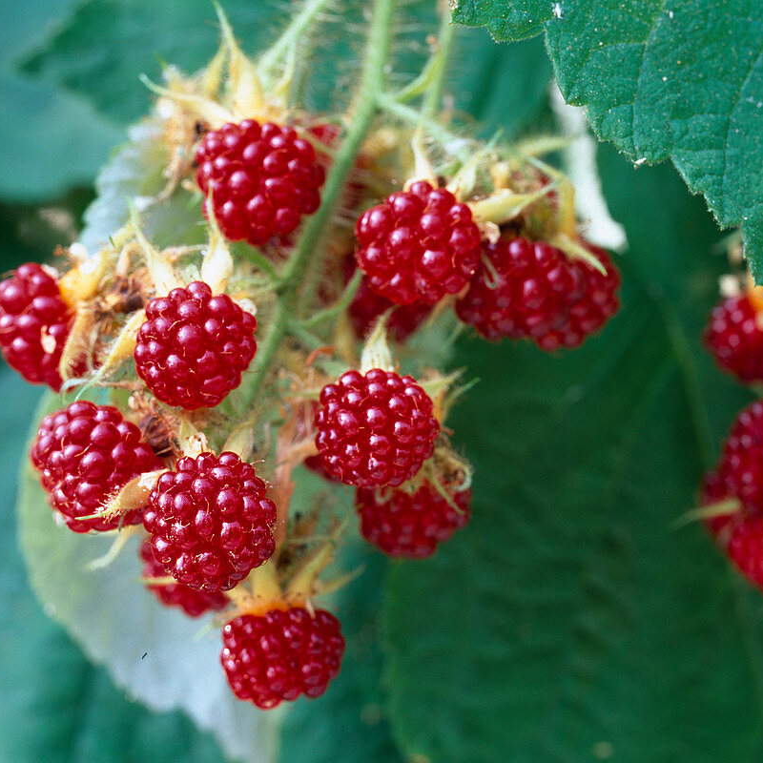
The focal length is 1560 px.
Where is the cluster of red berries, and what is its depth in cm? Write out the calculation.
Pixel: (218, 347)
Opposite edges: (77, 531), (533, 175)
Size in the image = sqrt((533 - 77)^2 + (531 - 175)^2) = 579 px
Physical size: about 6.0 cm
Distance from the camera = focal length * physical size / size in the image = 1560 * 6.0 / 579 = 16.2 cm
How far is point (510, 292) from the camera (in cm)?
16.5
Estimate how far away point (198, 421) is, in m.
0.160
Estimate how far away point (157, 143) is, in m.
0.185
